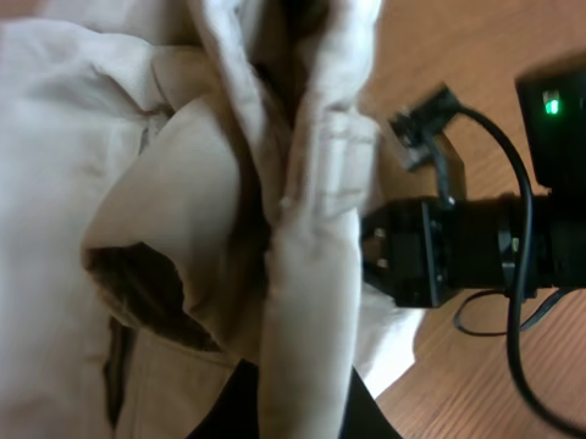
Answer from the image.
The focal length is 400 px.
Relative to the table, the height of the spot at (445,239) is 9.9 cm.
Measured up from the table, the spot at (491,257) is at 12.0 cm.
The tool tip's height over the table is 18.8 cm.
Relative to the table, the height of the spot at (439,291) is 9.9 cm.
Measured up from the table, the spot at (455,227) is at 10.3 cm.
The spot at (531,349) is 0.0 cm above the table.
